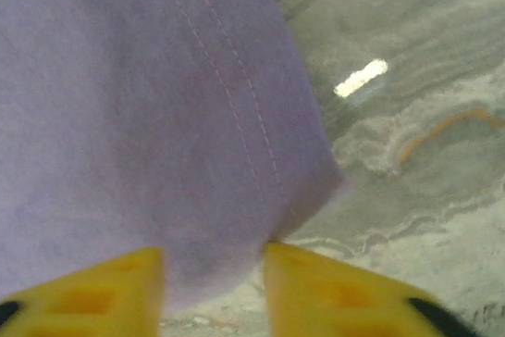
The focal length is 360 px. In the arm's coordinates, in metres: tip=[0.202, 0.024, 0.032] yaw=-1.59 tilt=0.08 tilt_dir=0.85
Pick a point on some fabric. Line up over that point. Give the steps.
Fabric: at (115, 102)
Spot straight below the gripper: (217, 222)
Offset right in the image ~ -0.027 m
Offset up in the image ~ 0.037 m
Image right, in the arm's axes = (cos(yaw), sin(yaw)) = (cos(-1.59), sin(-1.59)) = (-0.019, -1.000)
Image up, in the arm's axes = (-sin(yaw), cos(yaw)) = (1.000, -0.019)
Move = offset right * image right + offset up * image up = -0.027 * (-0.019, -1.000) + 0.037 * (1.000, -0.019) = (0.038, 0.026) m
Target = tip + move = (0.202, 0.024) + (0.038, 0.026) = (0.240, 0.050) m
Distance to move = sqrt(0.038**2 + 0.026**2) = 0.046 m
Lined up before moving (within 0.02 m)? 0.046 >= 0.02, so no
